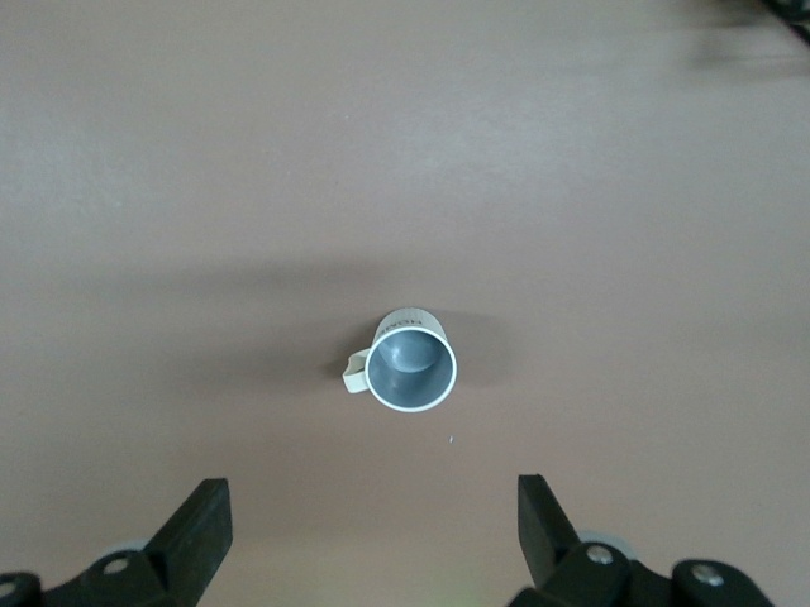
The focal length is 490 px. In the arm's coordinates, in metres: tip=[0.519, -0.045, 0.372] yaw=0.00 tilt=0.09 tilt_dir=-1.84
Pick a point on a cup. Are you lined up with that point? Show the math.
Cup: pixel (409, 367)
Going straight down, the gripper lands at: (402, 291)
Offset right in the picture: about 0.006 m
Offset up in the picture: about -0.084 m
Picture right, in the arm's axes = (cos(yaw), sin(yaw)) = (cos(0.00), sin(0.00)) = (1.000, 0.000)
Picture up, in the arm's axes = (-sin(yaw), cos(yaw)) = (0.000, 1.000)
Move = offset right * picture right + offset up * picture up = 0.006 * (1.000, 0.000) + (-0.084) * (0.000, 1.000) = (0.006, -0.084) m
New position = tip + move = (0.519, -0.045) + (0.006, -0.084) = (0.525, -0.129) m
Length of the move = sqrt(0.006^2 + (-0.084)^2) = 0.084 m
Lined up (within 0.02 m)? 0.084 >= 0.02, so no
